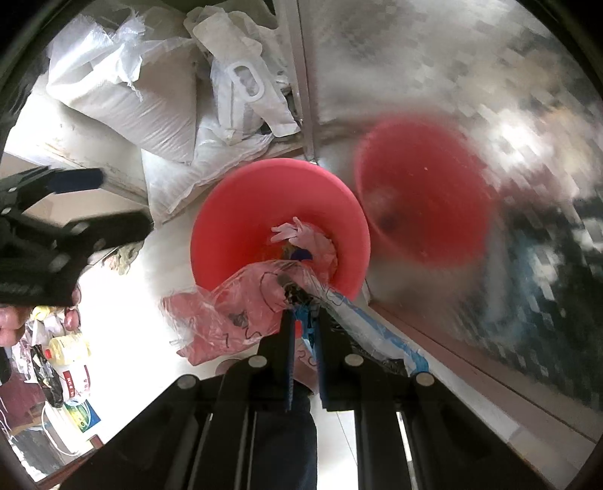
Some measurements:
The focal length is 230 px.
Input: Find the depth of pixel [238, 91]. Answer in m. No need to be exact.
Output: ~0.28 metres
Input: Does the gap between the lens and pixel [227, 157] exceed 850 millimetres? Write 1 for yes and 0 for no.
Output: 0
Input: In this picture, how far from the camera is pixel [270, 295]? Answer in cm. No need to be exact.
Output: ~12 centimetres
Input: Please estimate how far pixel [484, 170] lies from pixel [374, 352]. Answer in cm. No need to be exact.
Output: ~10 centimetres
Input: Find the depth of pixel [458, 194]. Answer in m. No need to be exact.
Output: ~0.09 metres
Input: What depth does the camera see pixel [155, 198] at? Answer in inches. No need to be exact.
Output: ~15 inches
